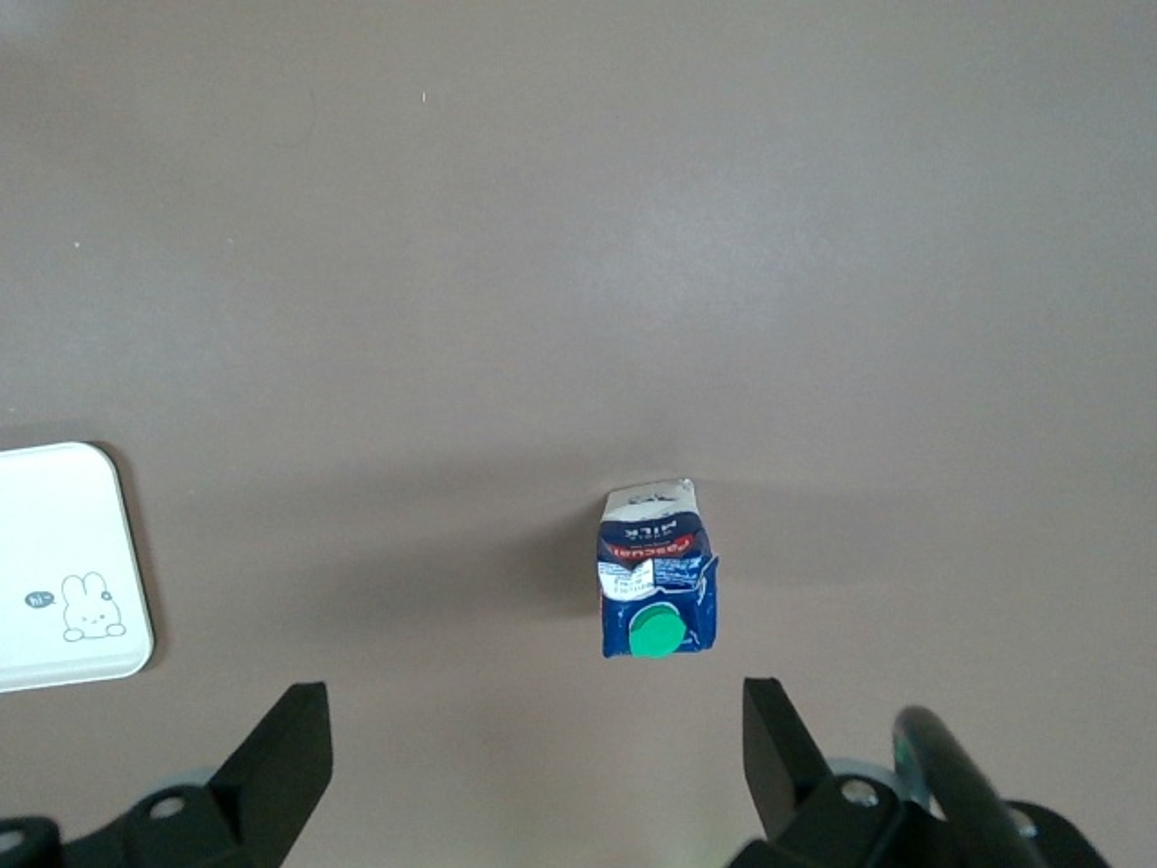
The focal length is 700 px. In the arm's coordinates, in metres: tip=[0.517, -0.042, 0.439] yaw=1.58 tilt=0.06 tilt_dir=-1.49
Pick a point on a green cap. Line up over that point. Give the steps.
Green cap: pixel (657, 628)
Spot straight below the gripper: (598, 444)
Gap right in the picture ≈ 0.040 m
Gap up in the picture ≈ -0.081 m
Picture right, in the arm's axes = (cos(yaw), sin(yaw)) = (cos(1.58), sin(1.58)) = (-0.009, 1.000)
Picture up, in the arm's axes = (-sin(yaw), cos(yaw)) = (-1.000, -0.009)
Move = gap right × picture right + gap up × picture up = 0.040 × (-0.009, 1.000) + (-0.081) × (-1.000, -0.009) = (0.081, 0.041) m
Target = tip + move = (0.517, -0.042) + (0.081, 0.041) = (0.598, -0.001) m
Distance to move = √(0.081² + 0.041²) = 0.091 m
Lined up to begin with (within 0.02 m)? 0.091 ≥ 0.02, so no
